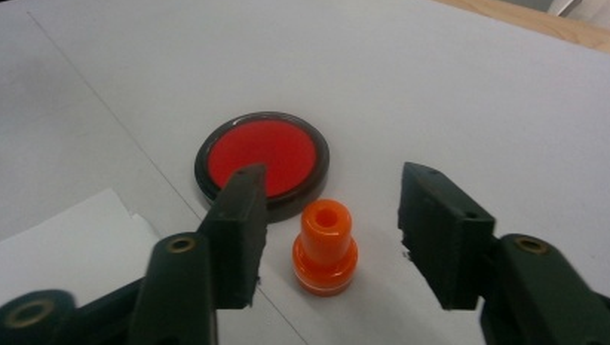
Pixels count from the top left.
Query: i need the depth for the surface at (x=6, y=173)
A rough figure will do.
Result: 18 cm
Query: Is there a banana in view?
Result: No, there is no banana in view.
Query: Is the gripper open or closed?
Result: The gripper is open, with a wide gap between its jaws.
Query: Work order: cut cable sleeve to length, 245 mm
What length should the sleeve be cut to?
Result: 245 mm
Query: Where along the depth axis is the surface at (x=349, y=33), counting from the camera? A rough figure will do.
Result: 27 cm
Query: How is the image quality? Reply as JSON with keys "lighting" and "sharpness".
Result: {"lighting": "dim, even", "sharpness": "slightly soft"}
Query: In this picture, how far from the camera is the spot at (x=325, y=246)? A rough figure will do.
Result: 11 cm
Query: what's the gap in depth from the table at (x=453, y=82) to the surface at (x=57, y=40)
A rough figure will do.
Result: 6 cm
